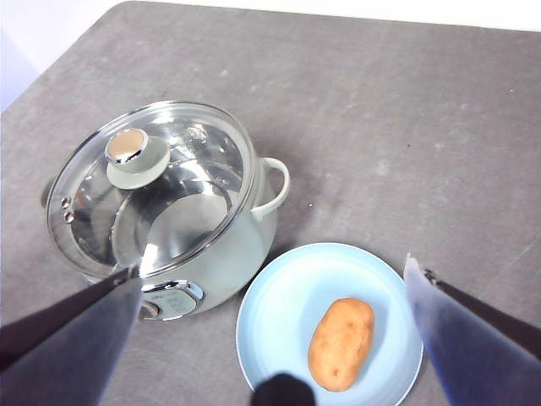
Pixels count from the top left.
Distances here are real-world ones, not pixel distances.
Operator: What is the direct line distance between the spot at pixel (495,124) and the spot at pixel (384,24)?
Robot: around 30.0 cm
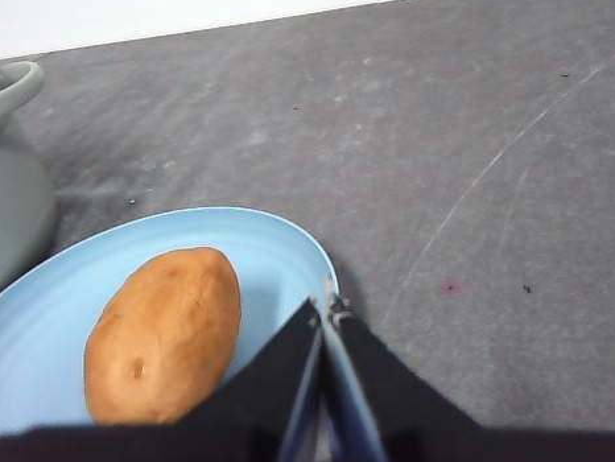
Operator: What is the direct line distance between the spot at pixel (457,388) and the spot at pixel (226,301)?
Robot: around 10.9 cm
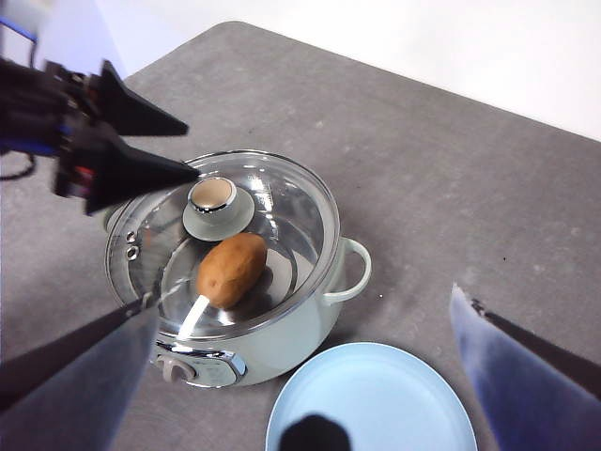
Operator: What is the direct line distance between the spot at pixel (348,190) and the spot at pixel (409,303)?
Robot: around 20.4 cm
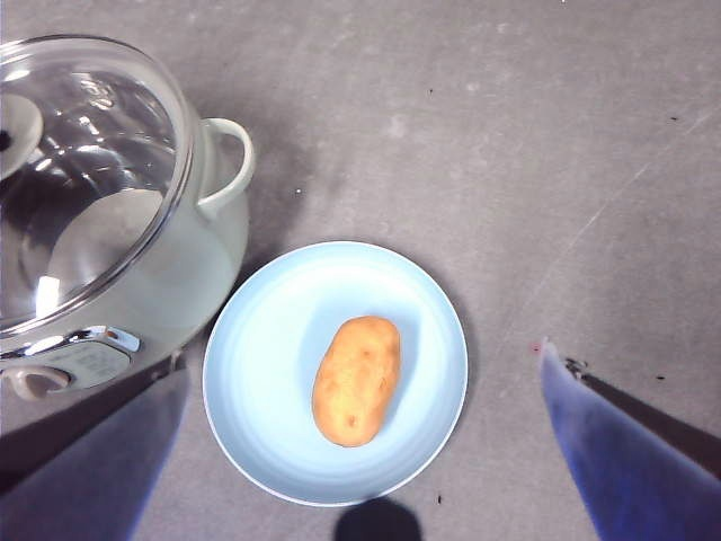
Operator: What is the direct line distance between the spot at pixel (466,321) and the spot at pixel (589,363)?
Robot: around 9.6 cm
